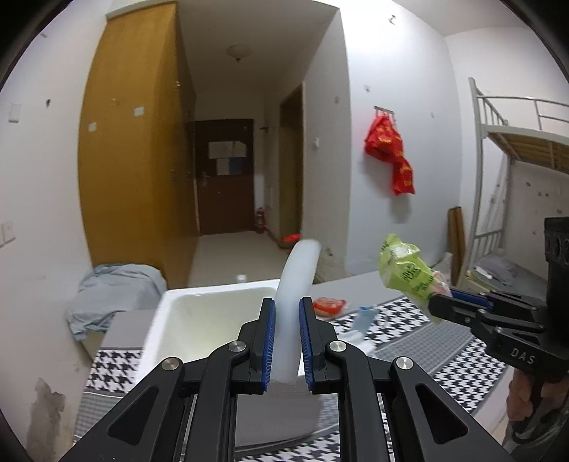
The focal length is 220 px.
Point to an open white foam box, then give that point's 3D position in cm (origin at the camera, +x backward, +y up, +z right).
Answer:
[213,290], at (-28.6, -5.9, -9.9)

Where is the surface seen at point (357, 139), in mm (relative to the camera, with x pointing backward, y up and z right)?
(-1278, 715, 477)

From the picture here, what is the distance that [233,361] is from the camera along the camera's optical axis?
2.82 inches

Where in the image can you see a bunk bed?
(516, 142)

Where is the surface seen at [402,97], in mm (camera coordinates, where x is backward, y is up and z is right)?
(-1258, 1196, 933)

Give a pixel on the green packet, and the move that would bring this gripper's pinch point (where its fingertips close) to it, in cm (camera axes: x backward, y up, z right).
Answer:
(405, 270), offset (-2.1, 1.6, 9.4)

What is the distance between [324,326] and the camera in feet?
0.307

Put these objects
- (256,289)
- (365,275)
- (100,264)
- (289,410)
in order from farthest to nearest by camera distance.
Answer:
(100,264)
(365,275)
(256,289)
(289,410)

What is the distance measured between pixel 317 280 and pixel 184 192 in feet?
5.758

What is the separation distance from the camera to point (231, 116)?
3.191 meters

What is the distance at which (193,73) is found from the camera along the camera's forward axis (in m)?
2.037

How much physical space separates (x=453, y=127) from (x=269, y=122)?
2.551 meters

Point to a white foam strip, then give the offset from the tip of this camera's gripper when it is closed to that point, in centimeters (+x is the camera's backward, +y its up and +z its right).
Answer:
(299, 270), offset (-1.7, 1.9, 0.9)

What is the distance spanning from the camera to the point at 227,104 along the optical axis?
309.4 centimetres

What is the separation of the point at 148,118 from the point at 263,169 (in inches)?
109.63

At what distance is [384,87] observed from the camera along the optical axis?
119.4 cm

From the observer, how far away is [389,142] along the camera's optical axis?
3.939 ft

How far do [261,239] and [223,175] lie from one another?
129.1 centimetres

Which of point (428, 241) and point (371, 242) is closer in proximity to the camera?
point (371, 242)

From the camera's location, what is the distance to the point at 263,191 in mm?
3754
